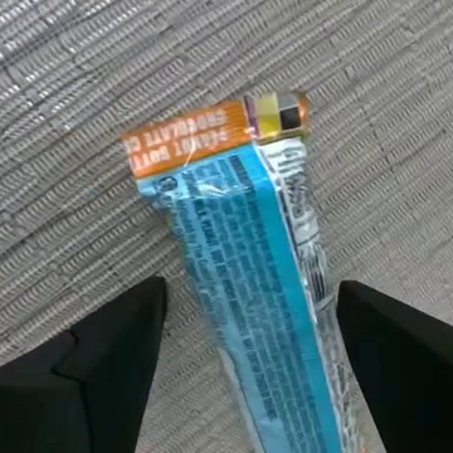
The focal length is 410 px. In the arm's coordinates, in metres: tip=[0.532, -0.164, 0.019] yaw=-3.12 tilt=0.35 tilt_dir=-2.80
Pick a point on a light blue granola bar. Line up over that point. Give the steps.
Light blue granola bar: pixel (243, 252)
Going straight down, the gripper lands at: (258, 301)
Error right in the picture ≈ -0.011 m
Error up in the picture ≈ 0.018 m
Picture right, in the arm's axes = (cos(yaw), sin(yaw)) = (cos(-3.12), sin(-3.12)) = (-1.000, -0.022)
Picture up, in the arm's axes = (-sin(yaw), cos(yaw)) = (0.022, -1.000)
Move = error right * picture right + error up * picture up = -0.011 * (-1.000, -0.022) + 0.018 * (0.022, -1.000) = (0.011, -0.018) m
Goal = tip + move = (0.532, -0.164) + (0.011, -0.018) = (0.543, -0.182) m
Distance to move = sqrt(0.011^2 + (-0.018)^2) = 0.021 m
Lined up before moving (within 0.02 m)? 0.021 >= 0.02, so no
